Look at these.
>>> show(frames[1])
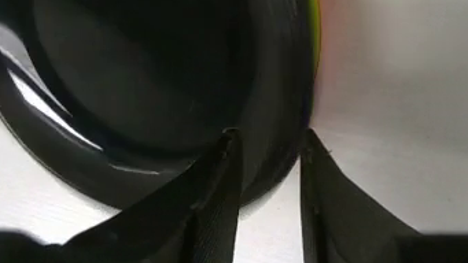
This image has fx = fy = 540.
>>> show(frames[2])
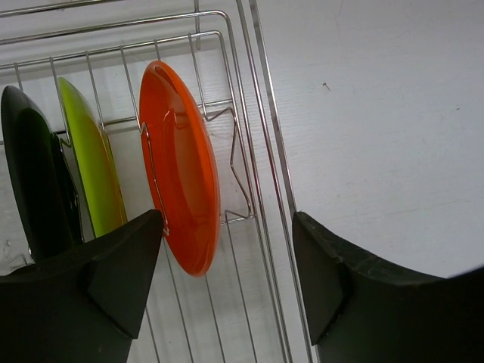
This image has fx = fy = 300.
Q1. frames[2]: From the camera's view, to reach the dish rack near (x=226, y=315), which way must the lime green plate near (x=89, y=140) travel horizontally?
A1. right

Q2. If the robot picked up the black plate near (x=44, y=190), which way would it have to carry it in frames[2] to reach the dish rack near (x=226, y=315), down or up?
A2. down

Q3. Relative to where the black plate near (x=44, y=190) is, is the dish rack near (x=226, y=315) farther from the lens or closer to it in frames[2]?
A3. farther

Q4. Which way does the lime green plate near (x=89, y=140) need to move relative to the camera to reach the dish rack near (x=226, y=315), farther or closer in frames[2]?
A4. farther

